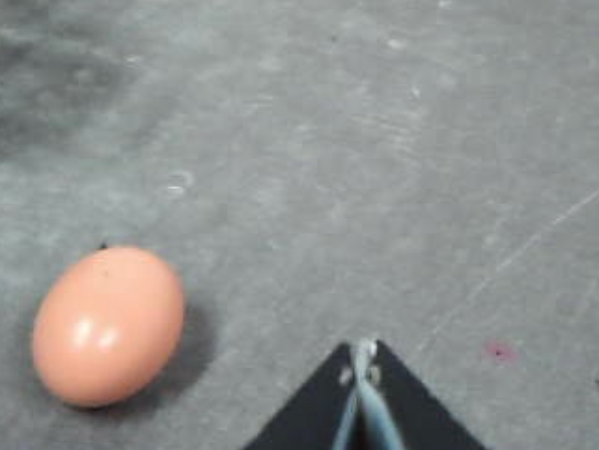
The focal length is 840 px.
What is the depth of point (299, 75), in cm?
47.1
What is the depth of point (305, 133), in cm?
42.1
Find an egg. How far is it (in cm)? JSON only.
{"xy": [111, 323], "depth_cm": 25.1}
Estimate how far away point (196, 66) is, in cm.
46.9
